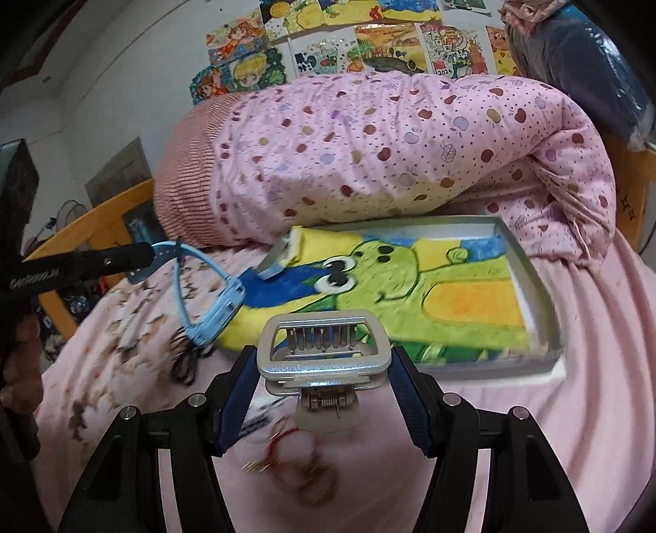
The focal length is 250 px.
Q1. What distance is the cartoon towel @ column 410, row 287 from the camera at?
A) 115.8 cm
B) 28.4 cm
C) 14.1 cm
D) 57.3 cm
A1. B) 28.4 cm

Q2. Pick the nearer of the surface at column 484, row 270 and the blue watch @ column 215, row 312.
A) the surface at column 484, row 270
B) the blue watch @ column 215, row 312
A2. B) the blue watch @ column 215, row 312

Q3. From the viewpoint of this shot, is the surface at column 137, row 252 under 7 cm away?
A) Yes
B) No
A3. B) No

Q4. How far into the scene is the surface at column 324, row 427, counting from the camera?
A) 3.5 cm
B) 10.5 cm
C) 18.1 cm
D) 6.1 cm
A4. B) 10.5 cm

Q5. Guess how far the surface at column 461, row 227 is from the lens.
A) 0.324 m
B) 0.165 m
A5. A) 0.324 m

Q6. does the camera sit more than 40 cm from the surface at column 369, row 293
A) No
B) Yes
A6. A) No

